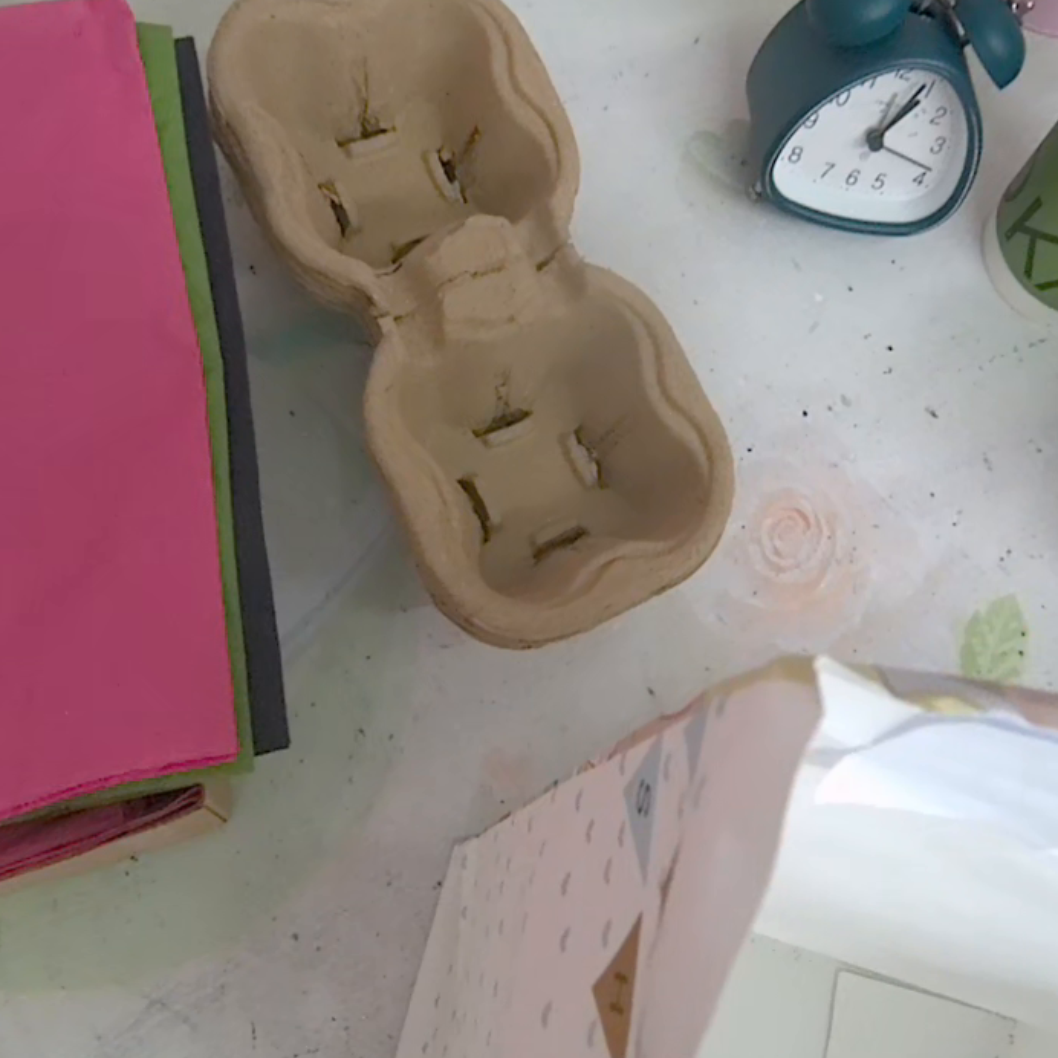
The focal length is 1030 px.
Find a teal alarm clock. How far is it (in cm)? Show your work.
Position in the image: (858, 87)
Edges: (778, 23), (978, 108)
Span in the image = √((978 - 778)² + (108 - 23)²) = 217 px
Actual span ≈ 7.9 cm
Depth = focal length · actual span / span in the image = 1030 · 7.9 / 217 = 37.5 cm
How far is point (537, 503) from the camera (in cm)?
35.4
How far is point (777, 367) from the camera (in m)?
0.41
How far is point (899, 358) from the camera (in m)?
0.43
